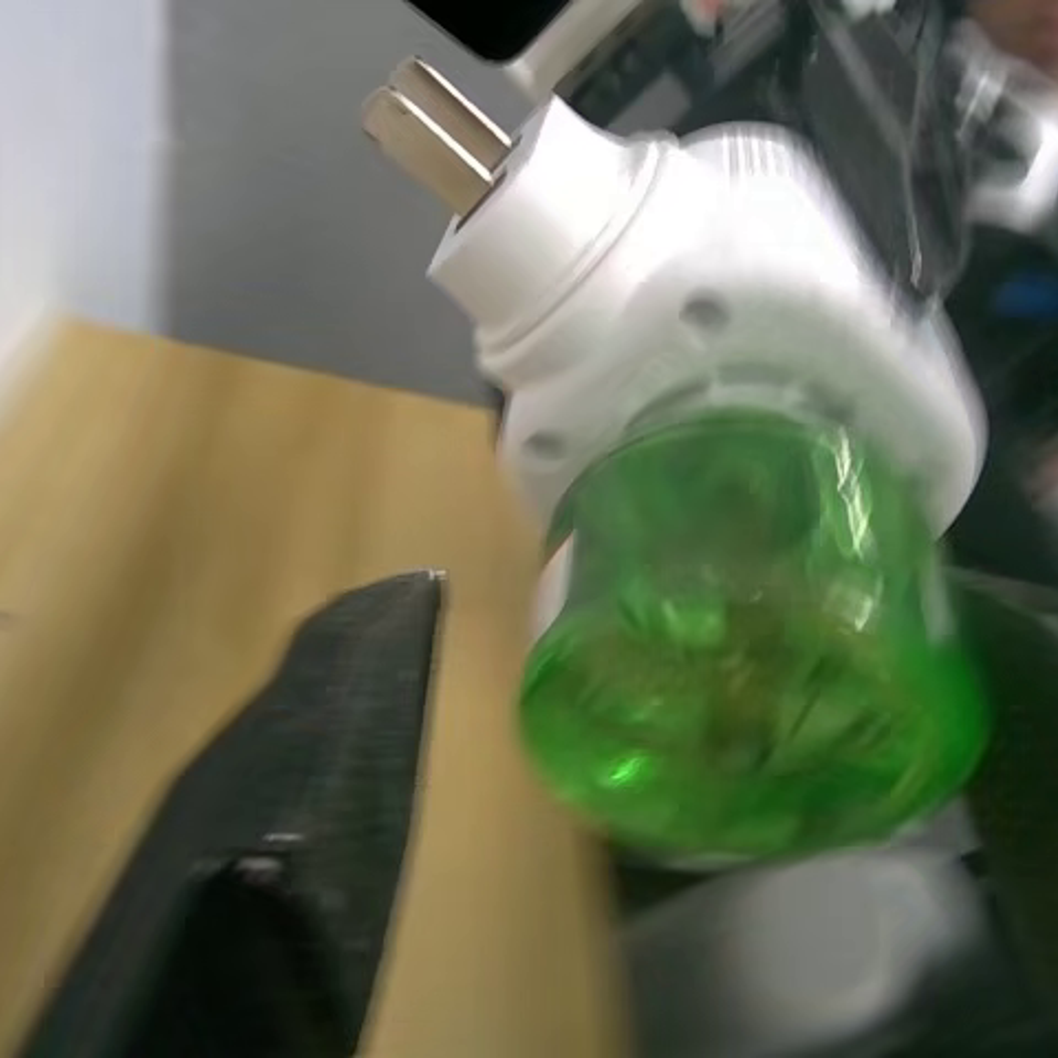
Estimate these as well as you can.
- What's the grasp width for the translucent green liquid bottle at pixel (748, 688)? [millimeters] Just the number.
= 37
